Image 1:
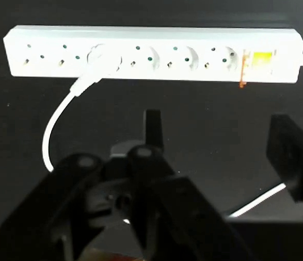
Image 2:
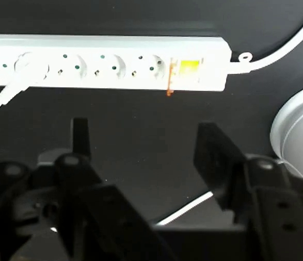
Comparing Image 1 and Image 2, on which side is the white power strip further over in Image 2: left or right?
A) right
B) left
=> B) left
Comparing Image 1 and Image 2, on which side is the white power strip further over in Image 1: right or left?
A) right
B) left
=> A) right
